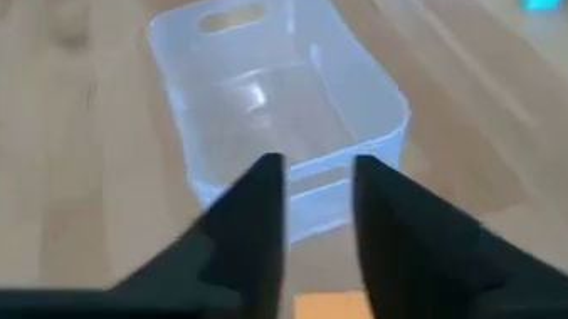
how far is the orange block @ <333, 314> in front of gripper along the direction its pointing About 151 mm
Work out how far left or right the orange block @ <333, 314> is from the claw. 29 mm right
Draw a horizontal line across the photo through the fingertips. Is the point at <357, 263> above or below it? Below
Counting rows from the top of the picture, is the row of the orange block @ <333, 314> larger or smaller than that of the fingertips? Larger
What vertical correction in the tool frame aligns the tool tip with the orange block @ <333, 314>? 172 mm down
